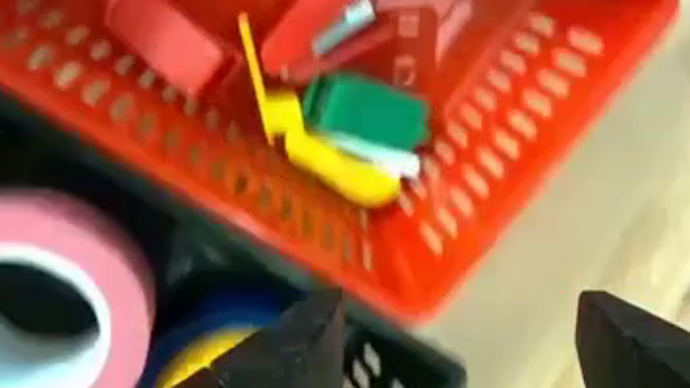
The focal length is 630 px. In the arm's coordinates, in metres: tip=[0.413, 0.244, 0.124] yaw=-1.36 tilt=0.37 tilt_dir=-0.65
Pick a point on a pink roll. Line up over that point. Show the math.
Pink roll: at (0, 313)
Where the gripper would land: (373, 261)
Gap right in the image ≈ -0.108 m
Gap up in the image ≈ -0.017 m
Image right, in the arm's axes = (cos(yaw), sin(yaw)) = (cos(-1.36), sin(-1.36)) = (0.209, -0.978)
Image up, in the arm's axes = (-sin(yaw), cos(yaw)) = (0.978, 0.209)
Move = gap right × image right + gap up × image up = -0.108 × (0.209, -0.978) + (-0.017) × (0.978, 0.209) = (-0.039, 0.102) m
Target = tip + move = (0.413, 0.244) + (-0.039, 0.102) = (0.374, 0.346) m
Distance to move = √((-0.039)² + 0.102²) = 0.109 m
Lined up to begin with (within 0.02 m)? 0.109 ≥ 0.02, so no
